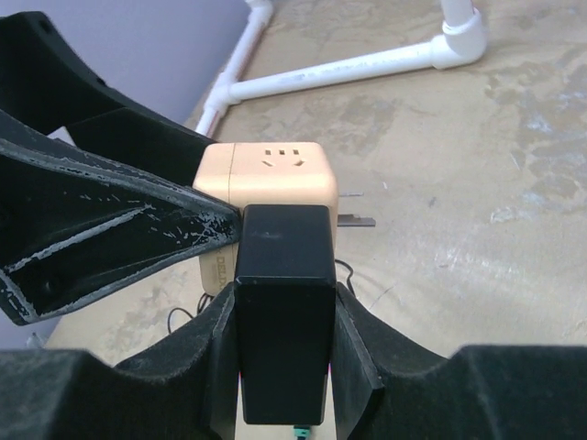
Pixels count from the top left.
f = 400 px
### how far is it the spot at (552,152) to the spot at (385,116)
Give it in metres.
About 0.17 meters.

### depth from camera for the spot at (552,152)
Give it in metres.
About 0.32 meters.

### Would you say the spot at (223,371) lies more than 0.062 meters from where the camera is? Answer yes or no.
Yes.

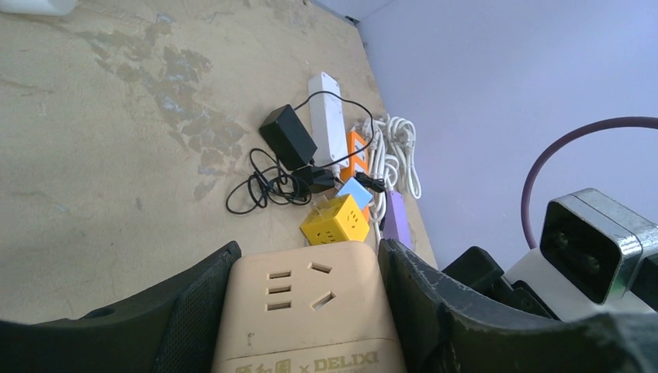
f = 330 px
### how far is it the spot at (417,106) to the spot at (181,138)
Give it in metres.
About 0.63 meters.

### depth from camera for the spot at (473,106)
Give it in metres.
About 0.76 meters.

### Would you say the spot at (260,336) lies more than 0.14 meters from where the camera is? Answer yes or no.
No.

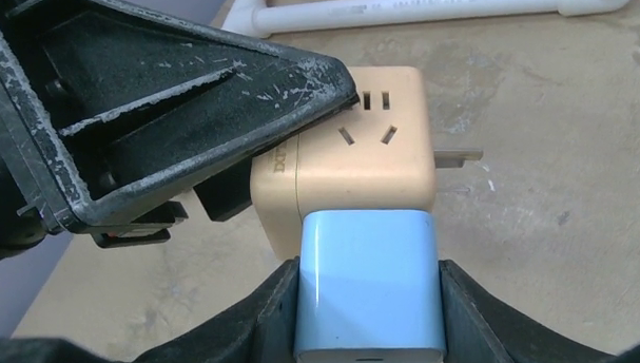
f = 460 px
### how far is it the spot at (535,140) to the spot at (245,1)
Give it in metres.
About 0.35 meters.

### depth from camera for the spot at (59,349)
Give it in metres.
About 0.04 meters.

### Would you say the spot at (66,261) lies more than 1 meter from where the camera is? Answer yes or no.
No.

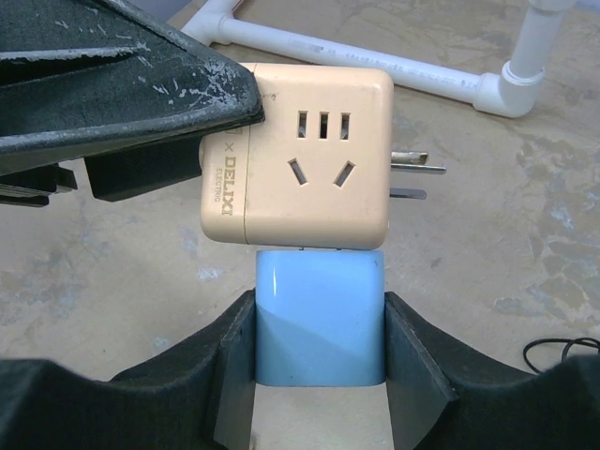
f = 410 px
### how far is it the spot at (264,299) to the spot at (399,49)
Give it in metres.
About 0.40 meters.

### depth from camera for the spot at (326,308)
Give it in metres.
About 0.12 meters.

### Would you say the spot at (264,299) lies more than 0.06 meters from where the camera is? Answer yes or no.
Yes.

